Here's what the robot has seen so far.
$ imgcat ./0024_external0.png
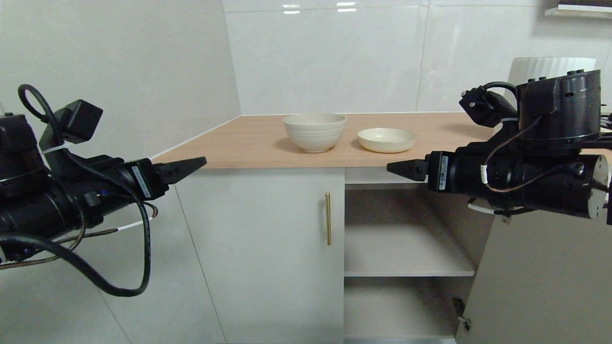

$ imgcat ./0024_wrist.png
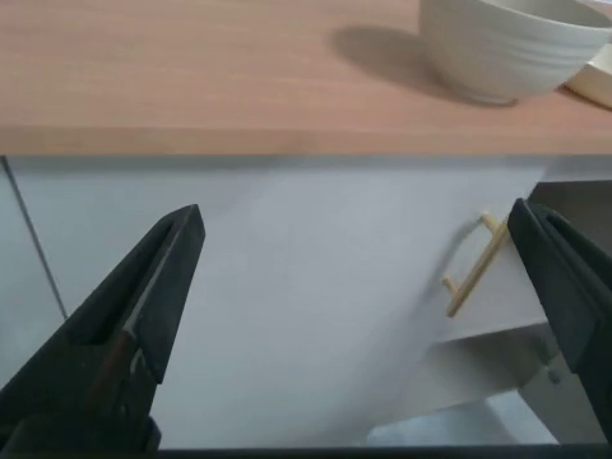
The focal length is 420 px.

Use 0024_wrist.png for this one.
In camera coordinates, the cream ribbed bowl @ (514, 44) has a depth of 9.2 inches.
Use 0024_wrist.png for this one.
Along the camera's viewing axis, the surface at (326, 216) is 11.2 inches out.
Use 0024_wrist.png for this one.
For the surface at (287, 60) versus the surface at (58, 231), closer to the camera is the surface at (58, 231).
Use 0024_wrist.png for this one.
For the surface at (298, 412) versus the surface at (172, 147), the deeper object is the surface at (298, 412).
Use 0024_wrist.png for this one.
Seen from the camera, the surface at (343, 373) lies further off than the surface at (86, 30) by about 9.4 inches.
